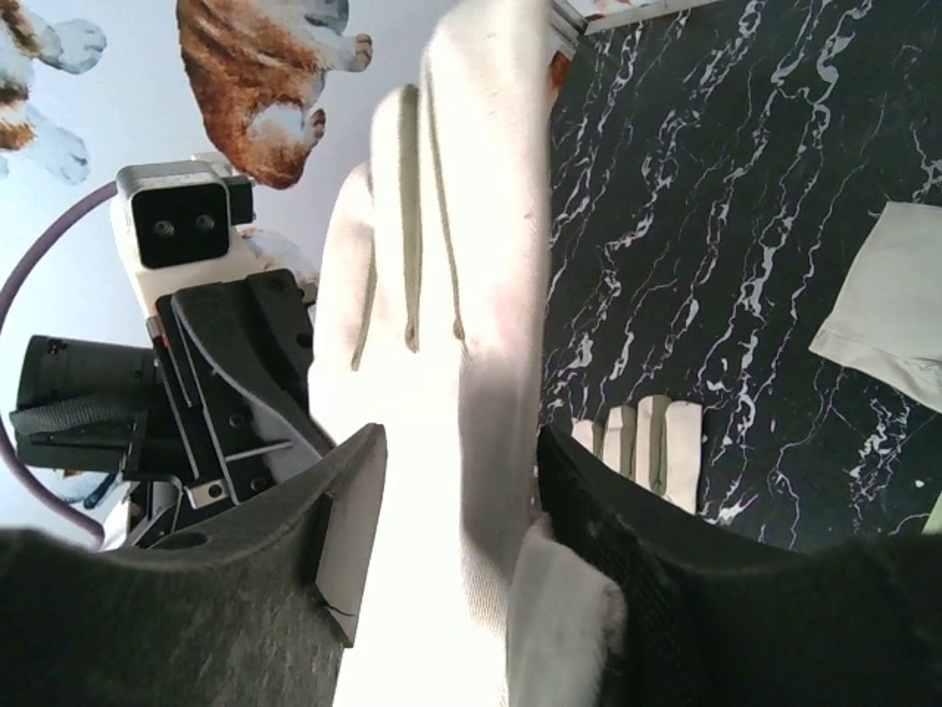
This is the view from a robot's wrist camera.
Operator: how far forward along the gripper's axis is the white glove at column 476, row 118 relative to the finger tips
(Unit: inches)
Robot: 1.5 in
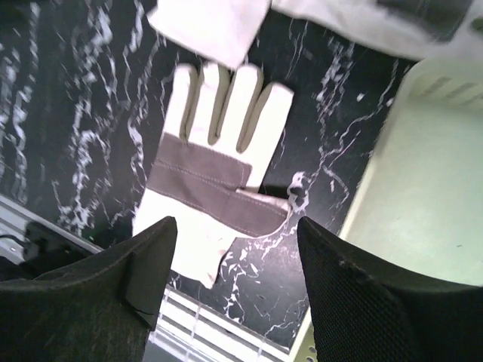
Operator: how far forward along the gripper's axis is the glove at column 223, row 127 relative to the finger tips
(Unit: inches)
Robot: 6.9 in
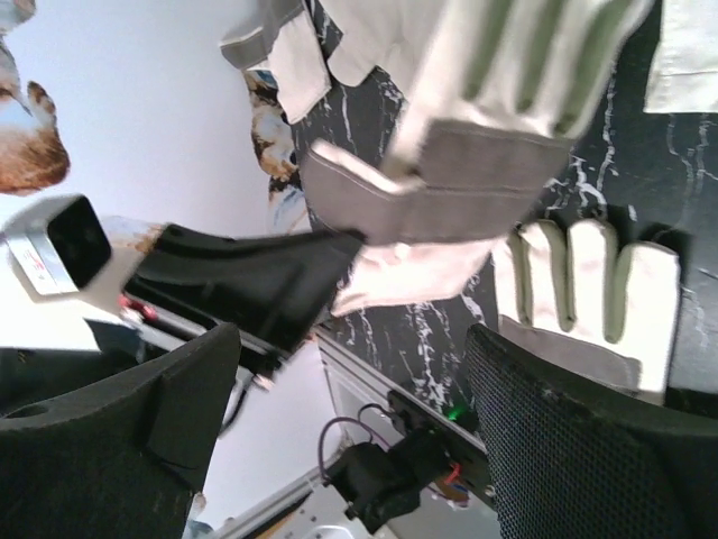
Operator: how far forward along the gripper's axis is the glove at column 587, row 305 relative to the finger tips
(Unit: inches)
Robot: 4.1 in
